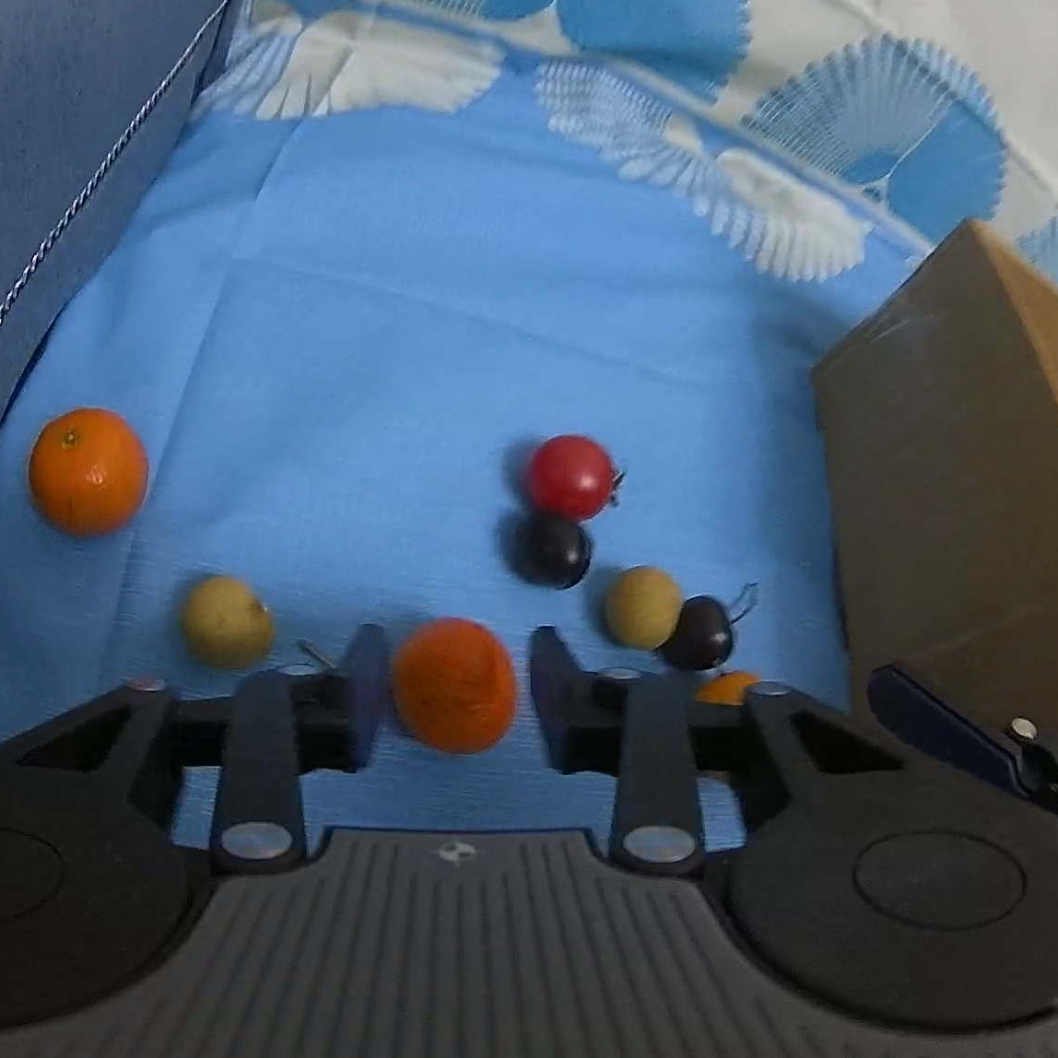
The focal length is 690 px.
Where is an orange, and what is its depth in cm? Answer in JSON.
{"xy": [456, 683], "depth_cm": 18.3}
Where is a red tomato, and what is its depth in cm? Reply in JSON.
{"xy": [571, 476], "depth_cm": 23.8}
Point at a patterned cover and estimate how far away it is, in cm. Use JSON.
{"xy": [758, 45], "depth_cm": 37.0}
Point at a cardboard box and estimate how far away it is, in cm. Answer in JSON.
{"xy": [970, 451], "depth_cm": 22.7}
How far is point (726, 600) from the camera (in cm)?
26.2
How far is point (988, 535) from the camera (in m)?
0.209
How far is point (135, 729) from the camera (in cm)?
7.8
